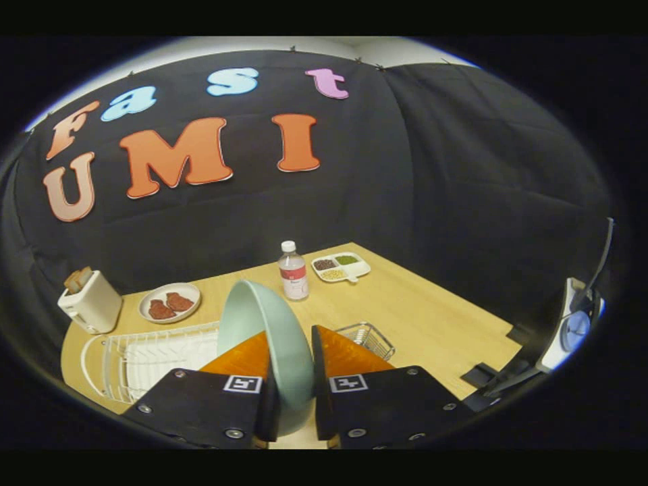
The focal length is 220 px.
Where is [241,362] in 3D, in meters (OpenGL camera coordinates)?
(-0.038, -0.068, -0.085)

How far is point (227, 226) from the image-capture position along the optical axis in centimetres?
66.1

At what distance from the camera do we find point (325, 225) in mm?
852

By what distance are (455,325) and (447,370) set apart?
14.6 cm

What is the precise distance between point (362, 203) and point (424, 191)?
1.037 feet

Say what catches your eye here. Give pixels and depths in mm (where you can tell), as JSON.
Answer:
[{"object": "small wire basket", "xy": [368, 337]}, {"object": "toaster", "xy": [90, 300]}, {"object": "white dish rack", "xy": [149, 358], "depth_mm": 279}, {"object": "water bottle", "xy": [293, 271]}, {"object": "light wooden table", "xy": [426, 317], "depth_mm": 452}, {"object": "snack tray", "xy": [341, 266], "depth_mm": 673}]

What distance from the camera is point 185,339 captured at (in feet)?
1.18

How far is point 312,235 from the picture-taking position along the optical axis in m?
0.84

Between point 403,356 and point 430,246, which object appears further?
point 430,246

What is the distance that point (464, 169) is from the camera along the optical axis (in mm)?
692

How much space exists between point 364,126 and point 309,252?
0.64 m

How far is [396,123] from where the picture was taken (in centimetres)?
79.9

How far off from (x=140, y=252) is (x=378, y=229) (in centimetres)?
96.6

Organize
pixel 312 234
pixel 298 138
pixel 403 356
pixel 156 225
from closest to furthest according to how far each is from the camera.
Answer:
pixel 403 356
pixel 156 225
pixel 298 138
pixel 312 234

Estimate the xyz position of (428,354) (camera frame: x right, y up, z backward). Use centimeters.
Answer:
(22.1, -25.0, -34.2)

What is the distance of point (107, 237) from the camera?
442 mm

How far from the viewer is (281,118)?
60.4 cm

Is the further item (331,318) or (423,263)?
(423,263)
